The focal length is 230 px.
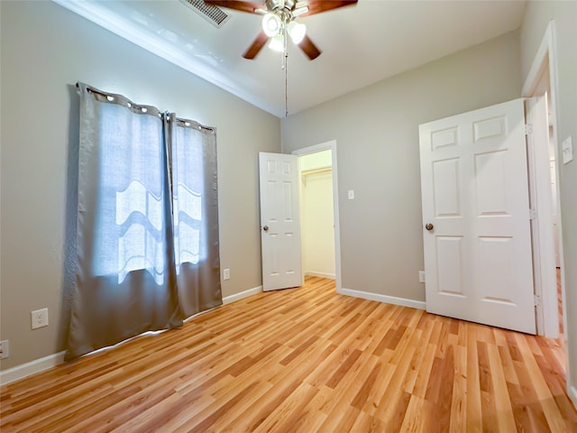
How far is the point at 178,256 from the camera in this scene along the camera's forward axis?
91.3 inches

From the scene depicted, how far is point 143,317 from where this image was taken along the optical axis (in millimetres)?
2037

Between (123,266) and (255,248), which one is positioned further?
(255,248)

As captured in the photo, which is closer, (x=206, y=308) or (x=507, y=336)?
(x=507, y=336)

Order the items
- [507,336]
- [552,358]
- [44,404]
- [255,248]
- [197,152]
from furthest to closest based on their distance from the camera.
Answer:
[255,248] → [197,152] → [507,336] → [552,358] → [44,404]

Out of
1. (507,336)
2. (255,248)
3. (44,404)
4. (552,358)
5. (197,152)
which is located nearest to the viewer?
(44,404)

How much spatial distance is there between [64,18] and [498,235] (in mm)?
3864

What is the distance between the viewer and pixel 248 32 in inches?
79.4

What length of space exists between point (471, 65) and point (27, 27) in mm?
3583

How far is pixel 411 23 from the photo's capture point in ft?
6.38

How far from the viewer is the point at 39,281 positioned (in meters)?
1.59

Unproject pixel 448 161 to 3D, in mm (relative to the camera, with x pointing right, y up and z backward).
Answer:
(1538, 533, -2213)

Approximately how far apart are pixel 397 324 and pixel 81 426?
227 cm

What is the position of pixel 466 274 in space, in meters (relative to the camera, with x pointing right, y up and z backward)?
(1.66, -0.54, -2.14)

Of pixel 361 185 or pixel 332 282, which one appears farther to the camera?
pixel 332 282

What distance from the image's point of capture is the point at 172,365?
1.63 meters

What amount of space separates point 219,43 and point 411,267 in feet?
9.79

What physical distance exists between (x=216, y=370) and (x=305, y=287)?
1991mm

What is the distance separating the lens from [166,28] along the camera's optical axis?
2002 millimetres

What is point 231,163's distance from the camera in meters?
2.92

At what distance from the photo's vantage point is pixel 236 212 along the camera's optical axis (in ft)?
9.70

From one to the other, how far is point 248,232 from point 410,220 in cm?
197

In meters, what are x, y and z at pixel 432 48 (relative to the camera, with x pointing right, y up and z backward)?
(1.39, 1.62, -2.22)
